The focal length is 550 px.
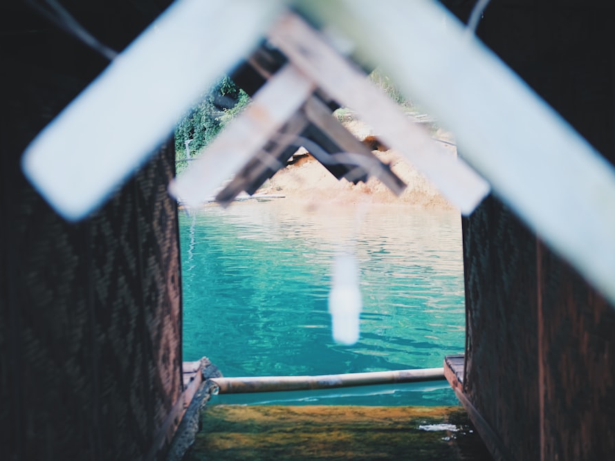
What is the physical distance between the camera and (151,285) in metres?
3.49

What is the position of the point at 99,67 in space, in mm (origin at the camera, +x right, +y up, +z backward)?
(-1024, 807, -2750)

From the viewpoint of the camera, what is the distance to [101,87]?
8.44 feet

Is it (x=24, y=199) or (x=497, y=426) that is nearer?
(x=24, y=199)

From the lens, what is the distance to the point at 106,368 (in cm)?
256

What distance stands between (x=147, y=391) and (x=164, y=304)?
0.74 metres

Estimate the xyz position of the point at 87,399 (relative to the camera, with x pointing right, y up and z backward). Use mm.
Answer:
(-899, -693, -2279)

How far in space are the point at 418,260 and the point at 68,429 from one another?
12.9 metres

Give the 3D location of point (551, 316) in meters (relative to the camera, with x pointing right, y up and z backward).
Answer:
(1.02, -0.36, -2.29)

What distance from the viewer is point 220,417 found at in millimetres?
4513

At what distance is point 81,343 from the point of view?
2.27 metres

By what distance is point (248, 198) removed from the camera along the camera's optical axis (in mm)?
28140

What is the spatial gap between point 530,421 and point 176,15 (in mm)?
2414

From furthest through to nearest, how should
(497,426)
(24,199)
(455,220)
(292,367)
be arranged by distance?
1. (455,220)
2. (292,367)
3. (497,426)
4. (24,199)

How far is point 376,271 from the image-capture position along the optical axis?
13716 millimetres

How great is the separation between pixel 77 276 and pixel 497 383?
7.94ft

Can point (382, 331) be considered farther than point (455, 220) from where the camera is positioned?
No

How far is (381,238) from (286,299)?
634 cm

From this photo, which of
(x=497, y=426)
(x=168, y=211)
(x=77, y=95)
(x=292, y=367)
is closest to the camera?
(x=77, y=95)

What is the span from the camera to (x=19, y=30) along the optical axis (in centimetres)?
192

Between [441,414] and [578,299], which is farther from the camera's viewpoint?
[441,414]

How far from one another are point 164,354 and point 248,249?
1374cm

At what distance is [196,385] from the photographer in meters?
4.65
